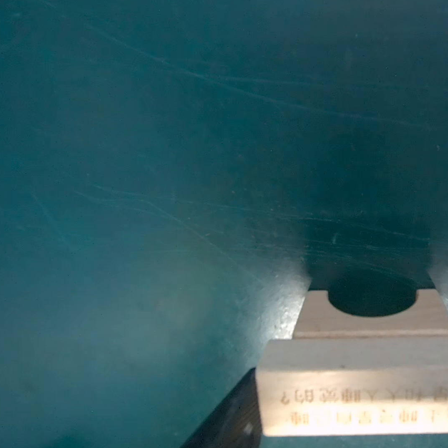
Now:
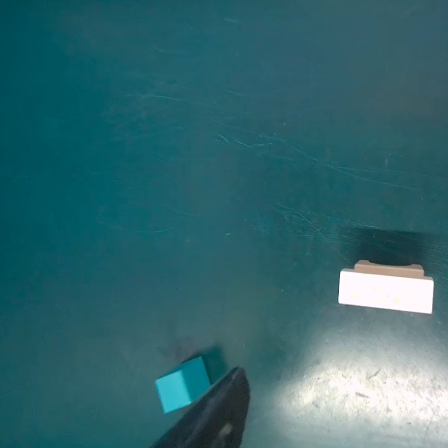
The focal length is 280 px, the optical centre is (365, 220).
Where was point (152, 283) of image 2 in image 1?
out of view
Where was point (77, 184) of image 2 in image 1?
out of view
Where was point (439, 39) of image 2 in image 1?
out of view
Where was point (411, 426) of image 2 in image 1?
out of view
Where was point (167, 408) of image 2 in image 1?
out of view
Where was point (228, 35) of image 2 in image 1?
out of view
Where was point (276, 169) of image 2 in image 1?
[55, 94]
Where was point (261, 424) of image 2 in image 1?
out of view
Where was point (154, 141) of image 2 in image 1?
out of view
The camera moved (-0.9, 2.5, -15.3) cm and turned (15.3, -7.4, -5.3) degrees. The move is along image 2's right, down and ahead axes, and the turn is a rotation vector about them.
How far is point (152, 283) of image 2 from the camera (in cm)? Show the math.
Same point in image 1: out of view, so can't triangulate
Depth by eye ≈ 29.9 cm
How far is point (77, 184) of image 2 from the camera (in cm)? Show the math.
Same point in image 1: out of view, so can't triangulate
Depth by eye ≈ 31.2 cm
